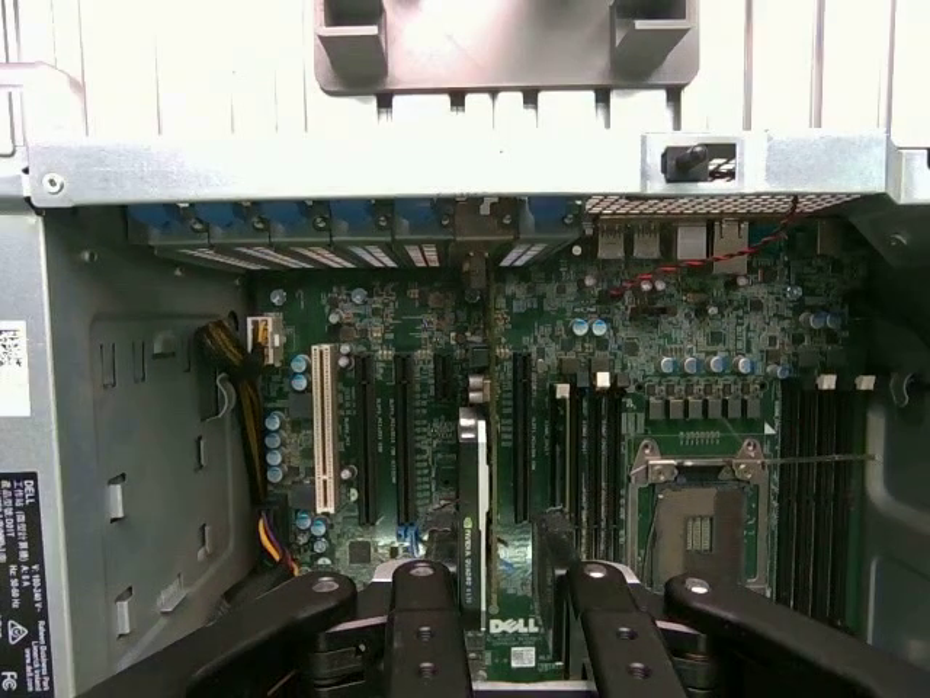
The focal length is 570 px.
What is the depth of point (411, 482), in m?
0.300
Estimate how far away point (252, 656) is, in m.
0.085
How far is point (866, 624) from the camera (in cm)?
30.9
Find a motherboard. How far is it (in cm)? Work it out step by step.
Pixel: (628, 399)
Edges: (278, 498), (854, 403)
Size in the image = sqrt((854 - 278)**2 + (498 - 403)**2) = 584 px
Real size ~ 31.1 cm
Distance = focal length * real size / size in the image = 570 * 31.1 / 584 = 30.4 cm
